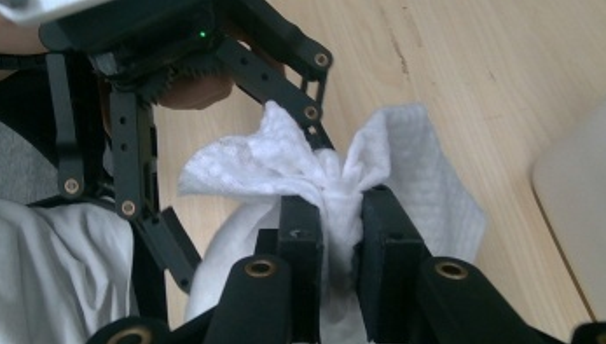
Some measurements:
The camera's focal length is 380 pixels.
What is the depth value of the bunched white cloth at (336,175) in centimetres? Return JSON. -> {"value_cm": 9.4}
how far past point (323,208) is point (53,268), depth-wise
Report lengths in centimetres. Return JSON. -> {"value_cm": 27.1}
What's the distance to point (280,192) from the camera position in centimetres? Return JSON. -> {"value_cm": 9.6}
